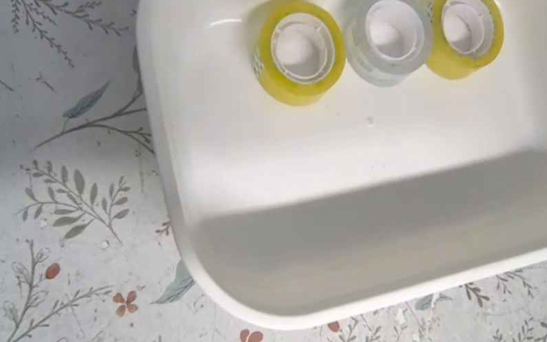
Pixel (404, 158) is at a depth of 27.4 centimeters.
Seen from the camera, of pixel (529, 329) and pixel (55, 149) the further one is pixel (529, 329).
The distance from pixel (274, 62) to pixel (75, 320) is 15.9 centimeters.
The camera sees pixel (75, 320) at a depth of 22.6 centimeters.
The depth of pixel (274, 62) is 24.4 centimeters.
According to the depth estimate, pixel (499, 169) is 28.8 centimeters from the camera.
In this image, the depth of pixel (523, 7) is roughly 29.0 centimeters.
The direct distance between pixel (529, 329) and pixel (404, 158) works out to 12.8 centimeters.
